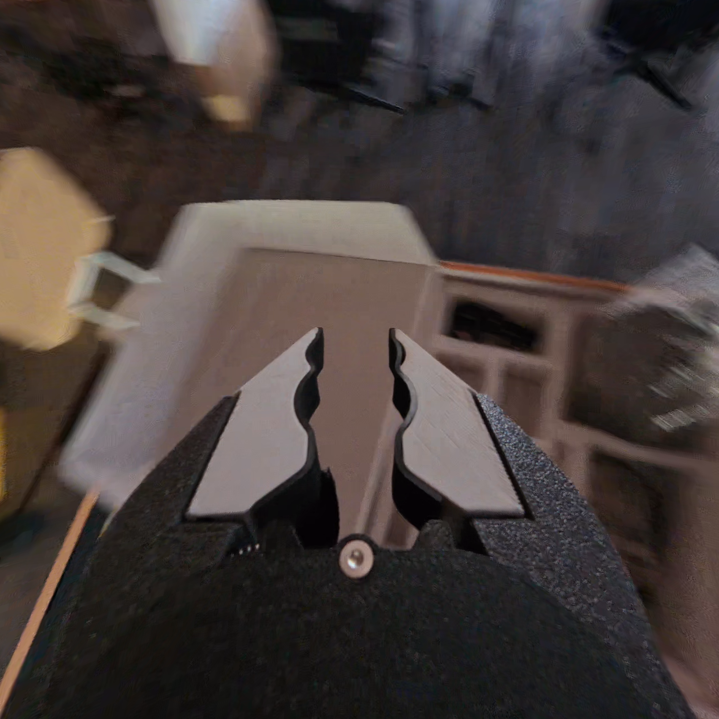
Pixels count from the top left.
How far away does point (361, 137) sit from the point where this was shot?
approximately 2019mm
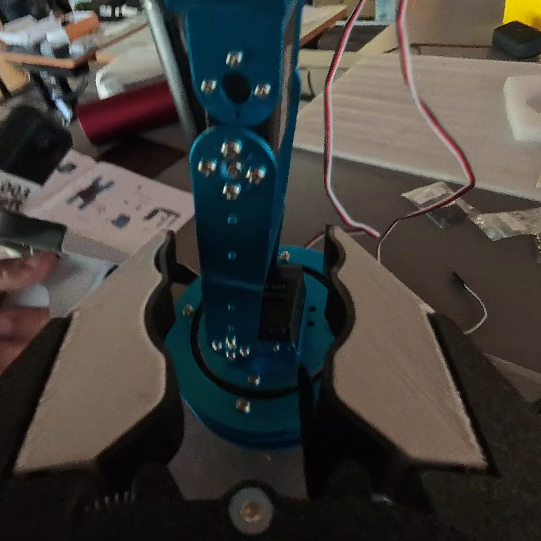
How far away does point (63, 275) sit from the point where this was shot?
approximately 217mm
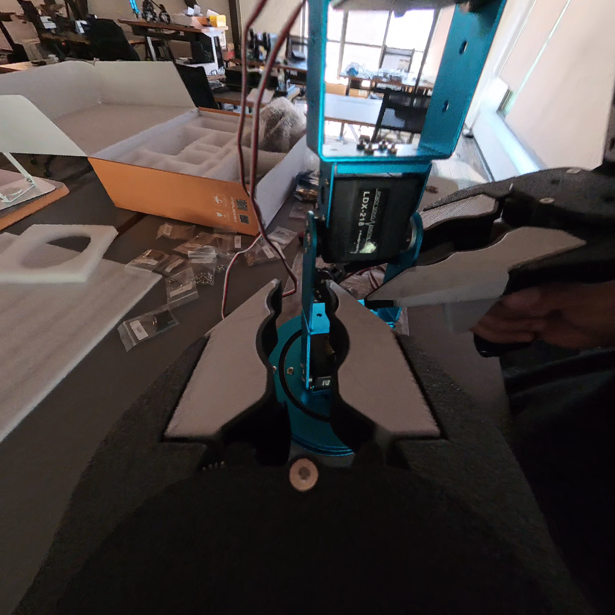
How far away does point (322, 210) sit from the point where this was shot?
approximately 121mm
